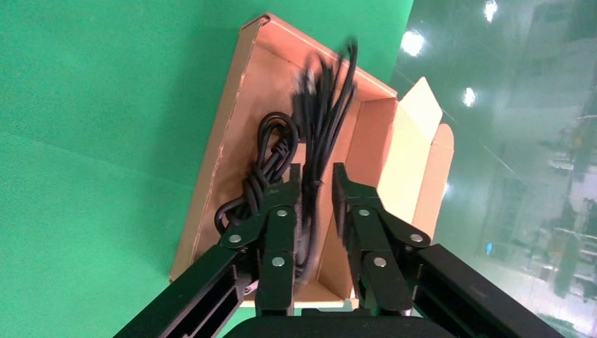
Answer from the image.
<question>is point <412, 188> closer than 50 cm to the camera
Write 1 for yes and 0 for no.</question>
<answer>1</answer>
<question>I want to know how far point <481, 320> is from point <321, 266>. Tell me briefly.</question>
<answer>24.8 cm</answer>
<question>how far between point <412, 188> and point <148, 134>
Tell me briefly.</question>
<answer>Around 32.3 cm.</answer>
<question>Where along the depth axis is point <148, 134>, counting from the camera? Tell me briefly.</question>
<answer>Maybe 21.7 cm.</answer>
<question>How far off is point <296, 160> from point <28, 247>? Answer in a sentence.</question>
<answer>I get 19.8 cm.</answer>
